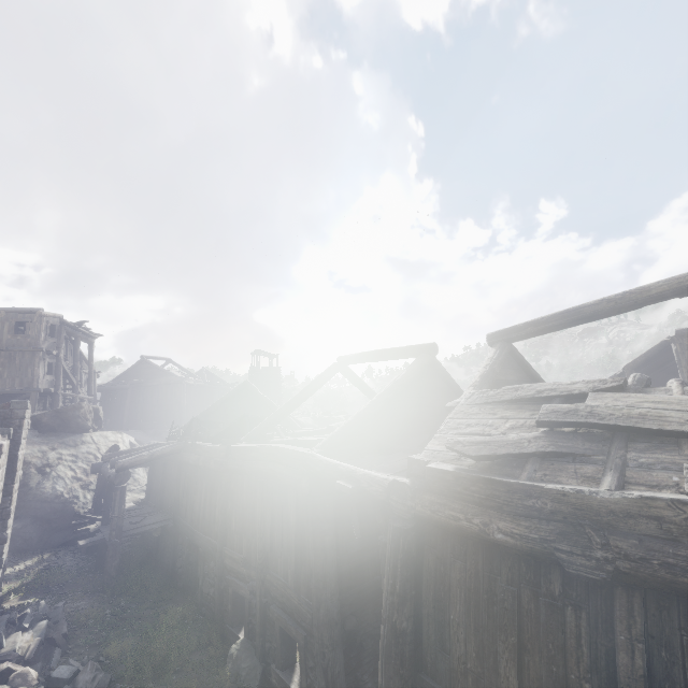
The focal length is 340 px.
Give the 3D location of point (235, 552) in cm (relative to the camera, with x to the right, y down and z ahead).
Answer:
(-306, 589, 974)

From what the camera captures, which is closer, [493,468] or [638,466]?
[638,466]

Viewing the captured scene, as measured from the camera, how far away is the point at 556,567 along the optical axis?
154 inches

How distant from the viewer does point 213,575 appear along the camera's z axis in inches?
416

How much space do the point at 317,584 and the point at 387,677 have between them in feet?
6.90

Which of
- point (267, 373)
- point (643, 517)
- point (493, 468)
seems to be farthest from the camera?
point (267, 373)

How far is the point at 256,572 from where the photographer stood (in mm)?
8570

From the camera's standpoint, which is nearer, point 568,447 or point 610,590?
point 610,590

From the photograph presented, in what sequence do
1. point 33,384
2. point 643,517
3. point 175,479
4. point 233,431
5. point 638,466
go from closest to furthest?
point 643,517
point 638,466
point 233,431
point 175,479
point 33,384

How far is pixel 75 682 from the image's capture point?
7.17 metres

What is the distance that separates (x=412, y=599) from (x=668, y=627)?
3.06 metres

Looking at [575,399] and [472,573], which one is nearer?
[472,573]

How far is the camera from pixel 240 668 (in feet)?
26.0

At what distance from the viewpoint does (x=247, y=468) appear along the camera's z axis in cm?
966

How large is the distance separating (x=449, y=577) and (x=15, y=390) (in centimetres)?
2966

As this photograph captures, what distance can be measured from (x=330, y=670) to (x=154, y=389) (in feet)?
129

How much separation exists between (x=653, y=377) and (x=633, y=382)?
24.1 metres

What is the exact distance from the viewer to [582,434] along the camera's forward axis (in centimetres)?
463

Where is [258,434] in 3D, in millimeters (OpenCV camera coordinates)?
(-2919, 3103, 11750)

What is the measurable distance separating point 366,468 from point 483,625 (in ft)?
10.6

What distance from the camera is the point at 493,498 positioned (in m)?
4.50

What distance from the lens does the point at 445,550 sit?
16.2 ft

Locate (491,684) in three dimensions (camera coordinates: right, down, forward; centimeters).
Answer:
(182, 419, 423)
